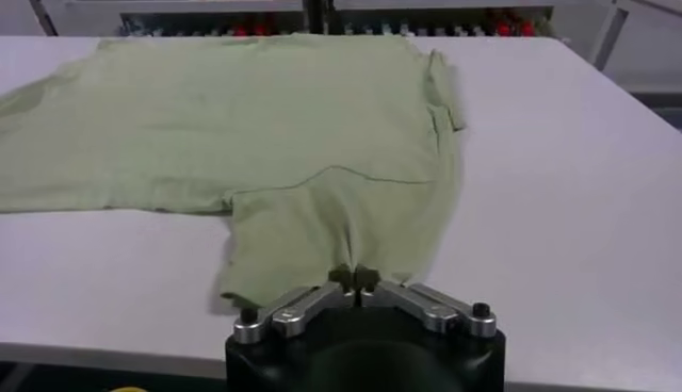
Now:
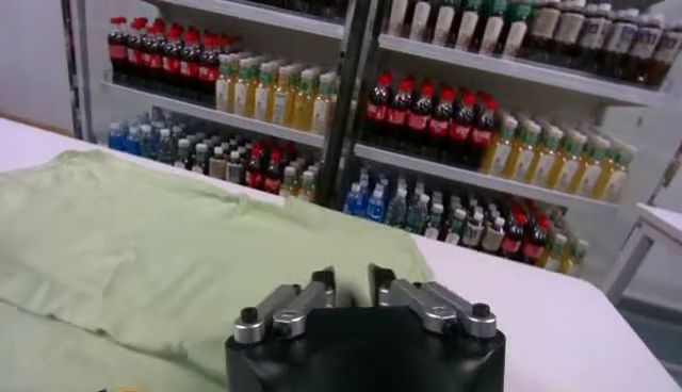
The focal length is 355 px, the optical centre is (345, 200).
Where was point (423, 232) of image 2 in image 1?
hidden
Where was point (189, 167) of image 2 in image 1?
hidden
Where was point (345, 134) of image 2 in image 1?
out of view
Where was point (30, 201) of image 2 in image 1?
[103, 75]
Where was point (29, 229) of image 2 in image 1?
[118, 88]
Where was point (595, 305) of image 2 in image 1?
[551, 51]
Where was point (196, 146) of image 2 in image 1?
hidden
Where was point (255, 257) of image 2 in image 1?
[284, 72]
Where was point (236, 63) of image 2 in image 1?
out of view
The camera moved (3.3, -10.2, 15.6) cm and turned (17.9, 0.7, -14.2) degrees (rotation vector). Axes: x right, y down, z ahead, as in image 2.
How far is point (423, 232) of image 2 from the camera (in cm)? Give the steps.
In image 1: hidden, so can't triangulate
Depth ~ 128.7 cm
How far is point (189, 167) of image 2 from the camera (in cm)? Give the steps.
In image 1: hidden, so can't triangulate
Depth ~ 138.7 cm
